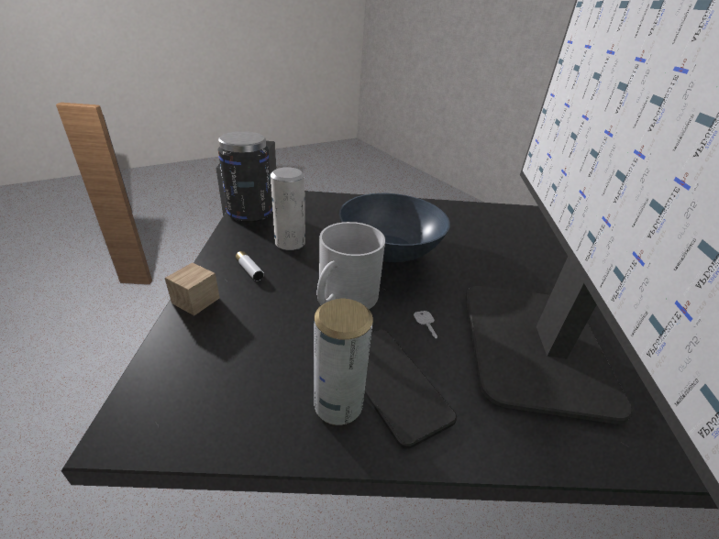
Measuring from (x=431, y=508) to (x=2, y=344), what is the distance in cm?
185.8

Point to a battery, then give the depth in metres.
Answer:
(249,266), 0.596 metres

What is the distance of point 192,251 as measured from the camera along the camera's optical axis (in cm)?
231.3

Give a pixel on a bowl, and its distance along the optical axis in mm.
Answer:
(399,223), 741 mm

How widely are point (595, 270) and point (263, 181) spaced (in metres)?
0.55

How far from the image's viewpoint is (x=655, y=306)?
0.30 m

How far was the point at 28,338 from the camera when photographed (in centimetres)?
168.0

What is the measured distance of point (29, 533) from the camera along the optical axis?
1.10m

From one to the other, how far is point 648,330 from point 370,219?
1.641 ft

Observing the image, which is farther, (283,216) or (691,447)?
(283,216)

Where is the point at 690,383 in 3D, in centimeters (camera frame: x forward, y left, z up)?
(25.6, -21.9, -7.6)

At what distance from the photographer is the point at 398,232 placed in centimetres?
73.6

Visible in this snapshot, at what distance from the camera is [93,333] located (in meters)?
1.73

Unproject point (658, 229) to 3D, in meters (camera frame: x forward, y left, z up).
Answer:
(0.304, -0.236, 0.032)

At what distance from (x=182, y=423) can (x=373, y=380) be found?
20.5cm

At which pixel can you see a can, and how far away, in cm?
(341, 359), 34.3 cm

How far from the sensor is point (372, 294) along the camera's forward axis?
1.798 feet

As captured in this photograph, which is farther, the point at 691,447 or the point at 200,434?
the point at 200,434

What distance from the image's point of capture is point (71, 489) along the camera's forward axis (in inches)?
47.36

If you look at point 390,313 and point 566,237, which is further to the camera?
point 390,313
